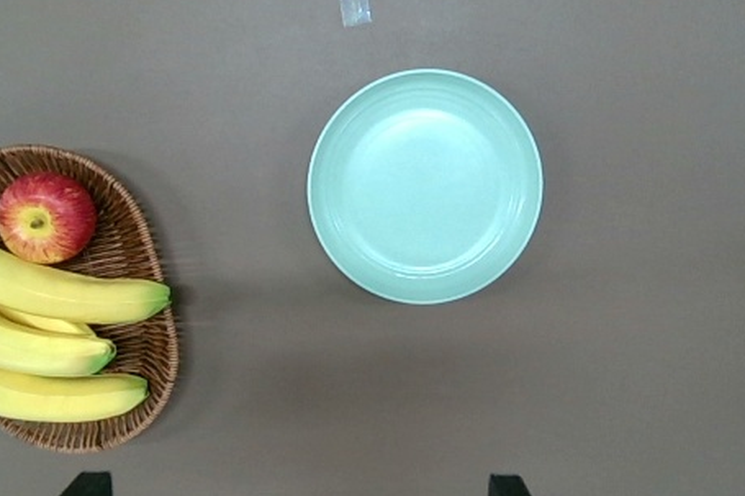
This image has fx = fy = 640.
Q1. Imagine wiping the image blank with a sideways stroke beginning at the right border. Does the brown wicker basket at 141,241 vanish ahead of the centre point?
A1. no

Q2. If I poke the brown wicker basket at 141,241 on its left side, will it slide toward the centre of the photo?
A2. yes

